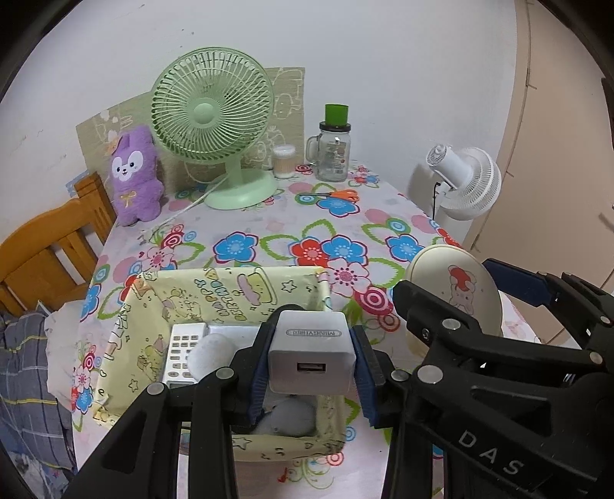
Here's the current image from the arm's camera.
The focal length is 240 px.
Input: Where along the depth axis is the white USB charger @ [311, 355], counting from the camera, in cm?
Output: Approximately 9.1 centimeters
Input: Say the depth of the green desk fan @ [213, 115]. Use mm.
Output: Approximately 279 millimeters
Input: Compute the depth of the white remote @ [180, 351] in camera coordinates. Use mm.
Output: Approximately 216 millimeters
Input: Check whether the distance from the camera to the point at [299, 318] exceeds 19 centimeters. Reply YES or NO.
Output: NO
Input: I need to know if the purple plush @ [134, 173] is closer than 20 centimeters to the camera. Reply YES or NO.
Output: NO
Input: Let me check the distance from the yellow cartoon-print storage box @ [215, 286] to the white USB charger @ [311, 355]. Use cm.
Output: Approximately 15.2 centimeters
